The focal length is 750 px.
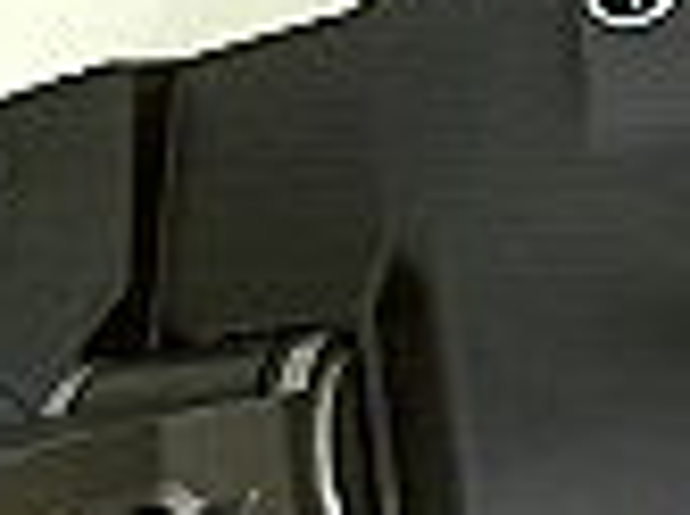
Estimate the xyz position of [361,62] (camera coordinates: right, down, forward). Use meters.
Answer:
(0.012, -0.140, 0.529)

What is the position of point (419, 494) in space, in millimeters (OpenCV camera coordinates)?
(41, 128, 415)

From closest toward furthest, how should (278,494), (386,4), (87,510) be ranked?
(87,510) → (278,494) → (386,4)

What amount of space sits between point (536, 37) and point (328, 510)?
0.950 ft

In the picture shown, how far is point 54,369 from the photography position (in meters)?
0.553

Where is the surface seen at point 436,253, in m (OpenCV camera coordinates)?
(0.054, -0.003, 0.439)

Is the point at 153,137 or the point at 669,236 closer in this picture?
the point at 669,236

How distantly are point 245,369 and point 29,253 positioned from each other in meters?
0.275

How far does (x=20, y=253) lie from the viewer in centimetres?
59.0

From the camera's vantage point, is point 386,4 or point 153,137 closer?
point 386,4

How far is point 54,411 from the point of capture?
431 mm

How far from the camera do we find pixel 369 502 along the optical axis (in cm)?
40.0

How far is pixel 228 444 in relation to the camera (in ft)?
1.108

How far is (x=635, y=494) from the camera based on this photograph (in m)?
0.384

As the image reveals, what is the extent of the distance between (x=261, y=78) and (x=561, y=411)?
1.090 ft

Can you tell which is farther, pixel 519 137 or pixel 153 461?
pixel 519 137

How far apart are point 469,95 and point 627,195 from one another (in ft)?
0.365

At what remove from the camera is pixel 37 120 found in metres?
0.609

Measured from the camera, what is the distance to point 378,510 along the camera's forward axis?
0.402 meters

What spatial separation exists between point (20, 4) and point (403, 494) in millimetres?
865

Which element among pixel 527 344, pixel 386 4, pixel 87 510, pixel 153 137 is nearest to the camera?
pixel 87 510

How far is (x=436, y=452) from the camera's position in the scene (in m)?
0.421

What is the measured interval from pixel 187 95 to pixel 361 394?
314 millimetres
